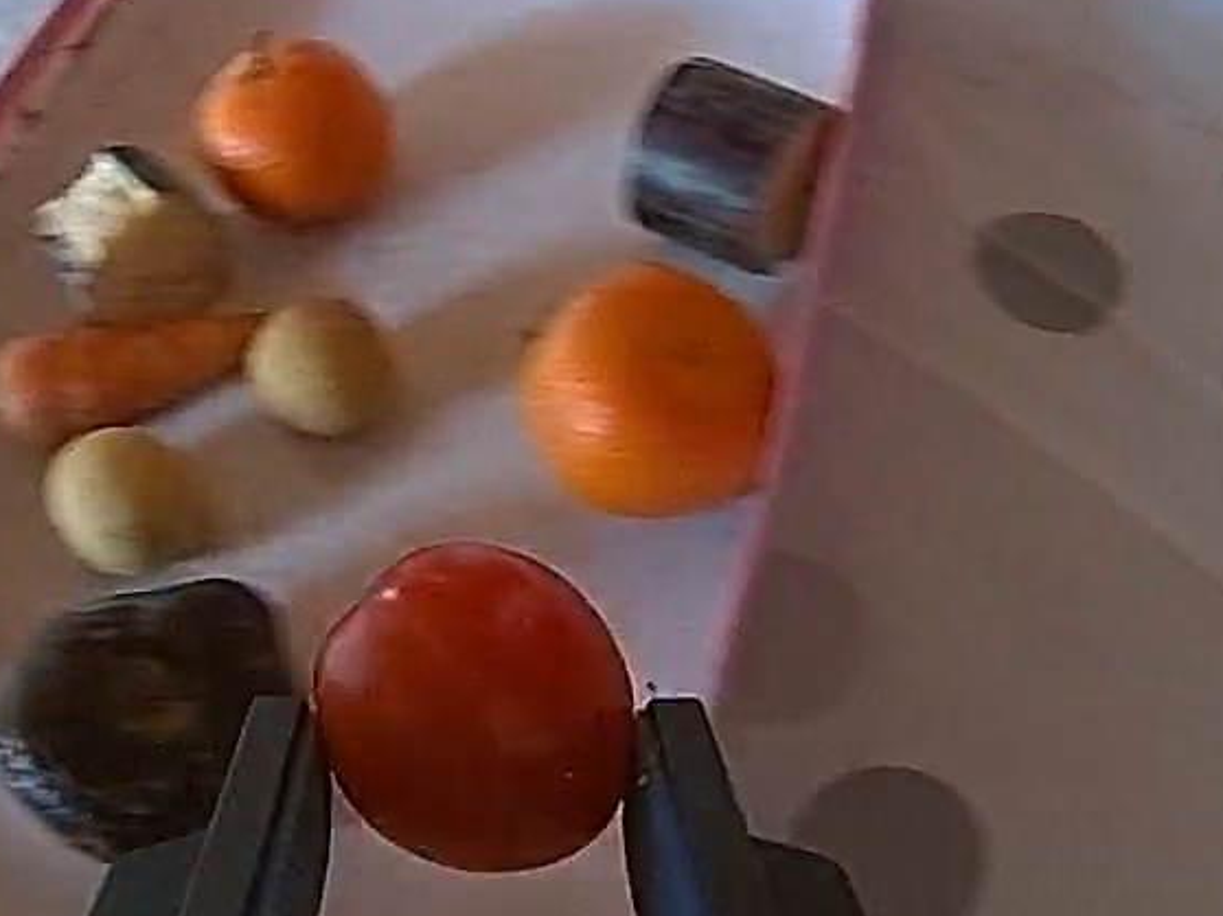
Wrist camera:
Towing the red tomato at [472, 691] and the carrot away from the lens together, is the red tomato at [472, 691] the trailing one? -> yes
Considering only the red tomato at [472, 691] and the large orange at [641, 395], is the large orange at [641, 395] in the foreground or the background? -> the background
With y measured upward from the image's bottom edge, is the y of the red tomato at [472, 691] less than the y of the carrot? -> yes
If the photo were rotated 90 degrees clockwise, would the carrot appear above or below the large orange at [641, 395]? -> above
Would moving the carrot rightward in the camera view bring it horizontally closer to the red tomato at [472, 691]? -> yes
If each object's y is its pixel distance from the top edge of the image, which is nearer zero, the red tomato at [472, 691] or the carrot? -> the carrot
